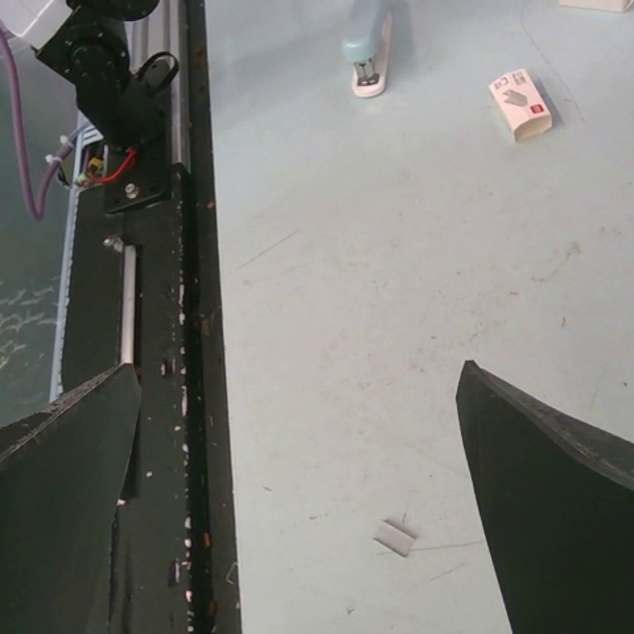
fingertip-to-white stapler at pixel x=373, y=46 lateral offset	right by 63 millimeters
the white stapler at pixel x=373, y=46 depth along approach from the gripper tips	397 millimeters
